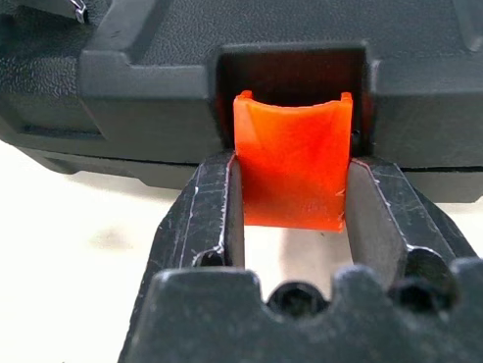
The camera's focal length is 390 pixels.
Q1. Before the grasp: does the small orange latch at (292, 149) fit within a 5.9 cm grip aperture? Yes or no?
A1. yes

